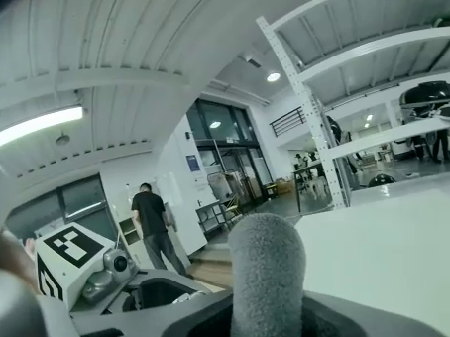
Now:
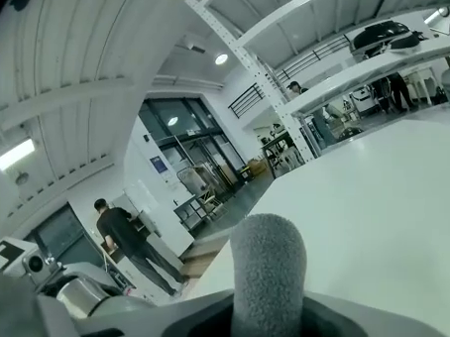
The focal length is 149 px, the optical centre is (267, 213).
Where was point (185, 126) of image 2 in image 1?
[226, 133]
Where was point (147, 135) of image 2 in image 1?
[189, 132]
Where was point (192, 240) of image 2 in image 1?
[205, 243]
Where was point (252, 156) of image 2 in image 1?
[281, 175]
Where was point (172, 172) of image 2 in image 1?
[204, 174]
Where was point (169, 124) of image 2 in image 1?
[211, 127]
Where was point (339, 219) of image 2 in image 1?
[357, 291]
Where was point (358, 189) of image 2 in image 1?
[379, 265]
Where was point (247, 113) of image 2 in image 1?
[285, 133]
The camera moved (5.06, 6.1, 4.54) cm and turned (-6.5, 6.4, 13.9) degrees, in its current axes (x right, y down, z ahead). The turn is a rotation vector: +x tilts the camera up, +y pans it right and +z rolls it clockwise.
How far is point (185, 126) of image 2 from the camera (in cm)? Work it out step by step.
In image 1: (226, 133)
Lens distortion: too large to triangulate
Estimated depth ≈ 420.2 cm
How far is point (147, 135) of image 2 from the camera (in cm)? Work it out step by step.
In image 1: (189, 132)
Lens distortion: too large to triangulate
Estimated depth ≈ 290.6 cm
